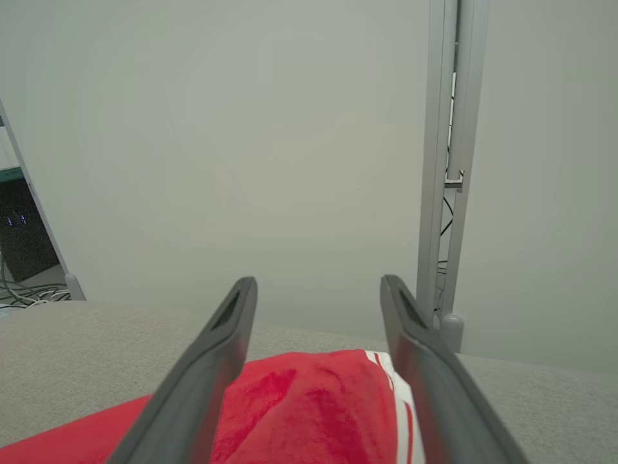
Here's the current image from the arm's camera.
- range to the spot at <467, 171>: 47 centimeters.
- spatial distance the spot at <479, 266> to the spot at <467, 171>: 16 centimeters.
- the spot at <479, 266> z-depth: 51 centimeters.
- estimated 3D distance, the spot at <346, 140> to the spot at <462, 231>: 23 centimeters.
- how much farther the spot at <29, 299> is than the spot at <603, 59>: 89 centimeters.
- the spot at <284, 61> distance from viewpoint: 50 centimeters.
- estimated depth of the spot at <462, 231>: 50 centimeters.
